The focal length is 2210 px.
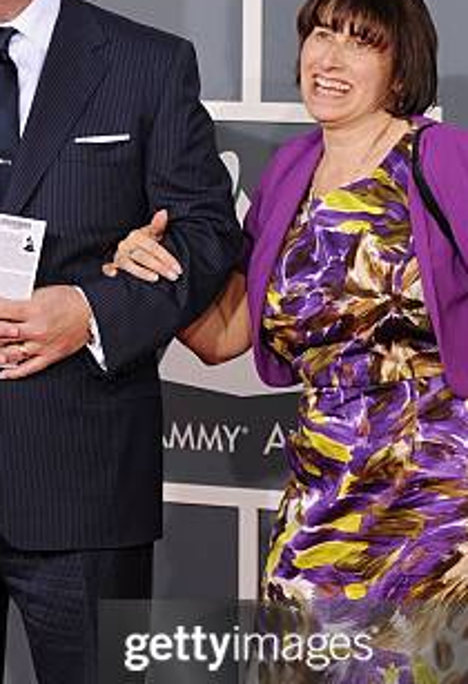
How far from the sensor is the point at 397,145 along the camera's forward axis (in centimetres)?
355

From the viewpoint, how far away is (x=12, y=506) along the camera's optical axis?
11.4 ft

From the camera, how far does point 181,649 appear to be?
4.07 metres

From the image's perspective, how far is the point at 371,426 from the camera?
357 centimetres

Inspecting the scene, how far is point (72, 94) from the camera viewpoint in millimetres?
3497

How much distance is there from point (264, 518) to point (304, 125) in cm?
78

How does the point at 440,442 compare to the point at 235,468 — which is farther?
the point at 235,468

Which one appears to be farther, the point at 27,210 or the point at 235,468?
the point at 235,468

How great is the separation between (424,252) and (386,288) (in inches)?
3.4

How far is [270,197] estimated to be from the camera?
3682 mm

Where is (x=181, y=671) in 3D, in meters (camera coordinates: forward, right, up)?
(4.10, -0.10, -0.61)

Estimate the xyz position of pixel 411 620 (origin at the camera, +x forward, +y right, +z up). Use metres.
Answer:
(3.60, 0.29, -0.45)

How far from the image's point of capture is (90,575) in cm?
352

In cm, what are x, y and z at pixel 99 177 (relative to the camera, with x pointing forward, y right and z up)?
(349, -21, 26)

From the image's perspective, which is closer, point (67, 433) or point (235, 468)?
point (67, 433)

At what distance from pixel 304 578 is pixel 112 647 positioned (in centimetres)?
34

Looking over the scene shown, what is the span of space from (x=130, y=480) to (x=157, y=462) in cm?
8

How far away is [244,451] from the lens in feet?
14.5

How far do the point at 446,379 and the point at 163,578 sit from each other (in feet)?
3.75

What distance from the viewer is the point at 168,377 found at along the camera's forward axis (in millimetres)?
4449

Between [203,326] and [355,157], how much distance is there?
40 centimetres
